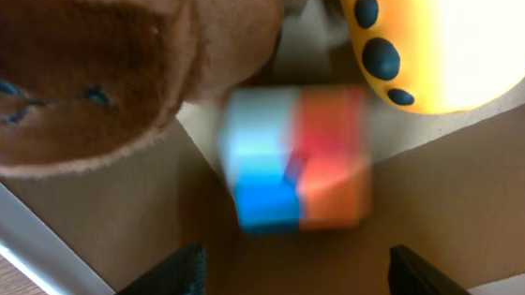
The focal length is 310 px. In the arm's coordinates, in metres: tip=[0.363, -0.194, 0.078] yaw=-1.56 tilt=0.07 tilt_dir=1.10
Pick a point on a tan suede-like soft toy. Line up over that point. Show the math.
Tan suede-like soft toy: pixel (102, 63)
Where the gripper would land: (303, 197)
Gap right in the image ≈ -0.035 m
Gap up in the image ≈ 0.060 m
Image right, in the arm's axes = (cos(yaw), sin(yaw)) = (cos(-1.56), sin(-1.56)) = (0.011, -1.000)
Image up, in the arm's axes = (-sin(yaw), cos(yaw)) = (1.000, 0.011)
Move = gap right × image right + gap up × image up = -0.035 × (0.011, -1.000) + 0.060 × (1.000, 0.011) = (0.060, 0.036) m
Target = tip + move = (0.363, -0.194) + (0.060, 0.036) = (0.423, -0.158) m
Distance to move = √(0.060² + 0.036²) = 0.070 m
Lined up to begin with (within 0.02 m)? 0.070 ≥ 0.02, so no
